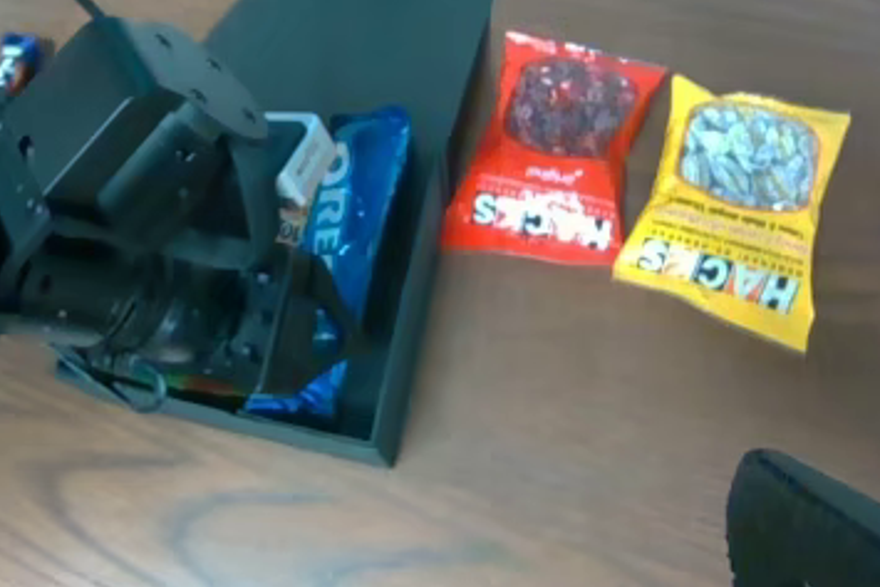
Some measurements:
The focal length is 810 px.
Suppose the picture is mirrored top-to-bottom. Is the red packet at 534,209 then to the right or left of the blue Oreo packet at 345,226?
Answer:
right
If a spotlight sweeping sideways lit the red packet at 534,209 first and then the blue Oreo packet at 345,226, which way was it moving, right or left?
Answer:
left
